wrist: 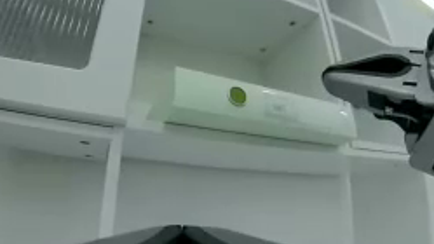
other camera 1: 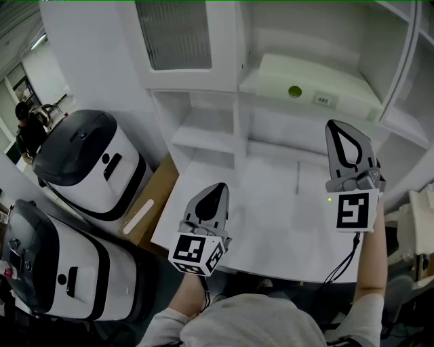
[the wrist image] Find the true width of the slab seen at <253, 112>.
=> 7.1 centimetres
